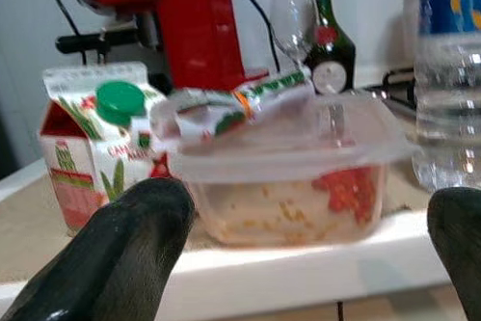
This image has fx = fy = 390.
Input: Report x, y, z in cm for the bottle, relative to the camera, with axes x right, y down, z forward.
Output: (11.2, -6.6, 22.4)
